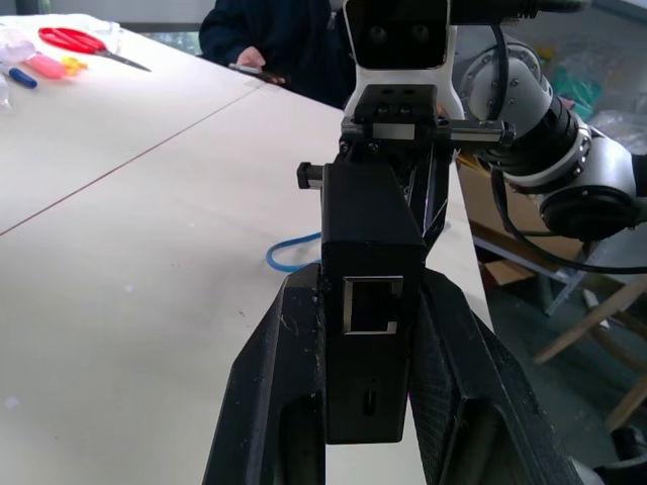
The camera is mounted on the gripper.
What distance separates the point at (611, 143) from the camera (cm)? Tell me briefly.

Maybe 28.0 cm.

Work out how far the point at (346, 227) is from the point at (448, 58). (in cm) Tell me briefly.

Somewhere around 12.3 cm.

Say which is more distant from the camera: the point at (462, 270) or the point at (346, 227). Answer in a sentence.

My answer is the point at (462, 270).

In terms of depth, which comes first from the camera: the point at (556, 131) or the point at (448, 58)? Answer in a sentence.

The point at (448, 58) is closest.

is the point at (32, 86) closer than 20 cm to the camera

no

